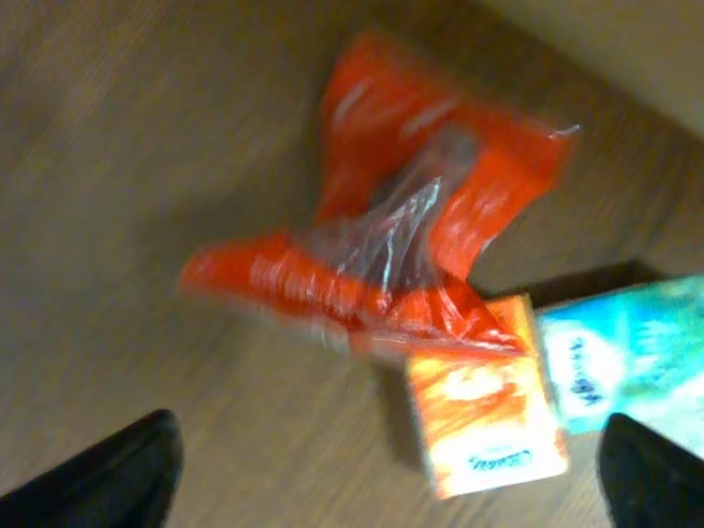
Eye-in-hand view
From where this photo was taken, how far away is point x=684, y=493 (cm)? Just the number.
6.5
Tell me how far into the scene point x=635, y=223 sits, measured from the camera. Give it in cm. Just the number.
21.4
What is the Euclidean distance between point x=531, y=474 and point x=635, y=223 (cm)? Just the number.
12.4
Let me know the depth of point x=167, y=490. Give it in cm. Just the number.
9.4
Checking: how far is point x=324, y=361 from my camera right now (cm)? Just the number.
22.6
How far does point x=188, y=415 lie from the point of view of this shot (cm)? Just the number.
23.1
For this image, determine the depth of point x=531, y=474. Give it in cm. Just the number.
18.2
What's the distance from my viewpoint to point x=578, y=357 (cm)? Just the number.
18.2
